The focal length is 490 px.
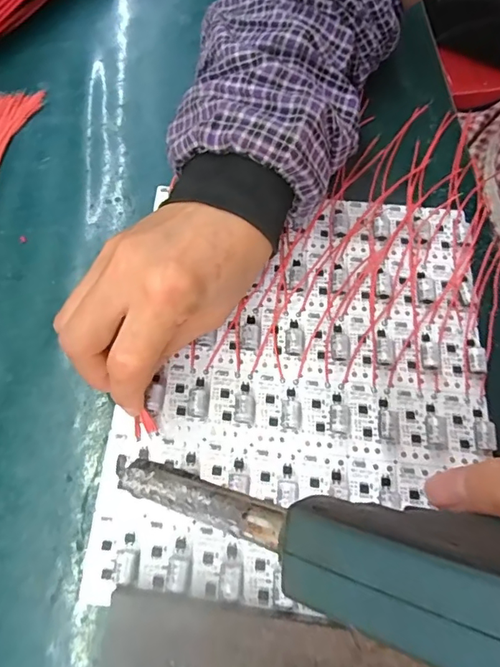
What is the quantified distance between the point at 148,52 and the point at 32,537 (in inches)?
13.12

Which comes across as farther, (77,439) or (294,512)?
(77,439)

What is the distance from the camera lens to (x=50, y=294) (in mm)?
295

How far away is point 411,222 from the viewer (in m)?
0.318

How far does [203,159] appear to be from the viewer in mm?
254

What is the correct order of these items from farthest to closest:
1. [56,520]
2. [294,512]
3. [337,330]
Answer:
[337,330] → [56,520] → [294,512]

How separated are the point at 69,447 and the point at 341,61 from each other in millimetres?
274

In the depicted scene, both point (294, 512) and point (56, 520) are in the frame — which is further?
point (56, 520)

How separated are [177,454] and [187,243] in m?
0.118

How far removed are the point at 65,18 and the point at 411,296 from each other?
13.64 inches

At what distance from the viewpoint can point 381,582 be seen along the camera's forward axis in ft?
0.475

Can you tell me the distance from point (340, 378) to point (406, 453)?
5.0cm

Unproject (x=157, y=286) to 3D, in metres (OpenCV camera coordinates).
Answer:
(-0.040, -0.022, 0.205)

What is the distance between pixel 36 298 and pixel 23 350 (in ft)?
0.107

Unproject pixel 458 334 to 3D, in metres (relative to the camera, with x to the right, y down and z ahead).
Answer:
(0.120, -0.004, 0.302)

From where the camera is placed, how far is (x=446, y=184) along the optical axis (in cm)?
33.0

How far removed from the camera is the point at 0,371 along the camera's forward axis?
28.0cm

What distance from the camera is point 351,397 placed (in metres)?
0.288

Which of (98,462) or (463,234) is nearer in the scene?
(98,462)

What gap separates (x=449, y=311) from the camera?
11.99 inches

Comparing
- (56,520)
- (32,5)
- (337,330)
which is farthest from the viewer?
(32,5)

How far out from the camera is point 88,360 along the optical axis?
0.764 feet

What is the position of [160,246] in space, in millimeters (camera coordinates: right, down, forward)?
(-41, -41, 216)
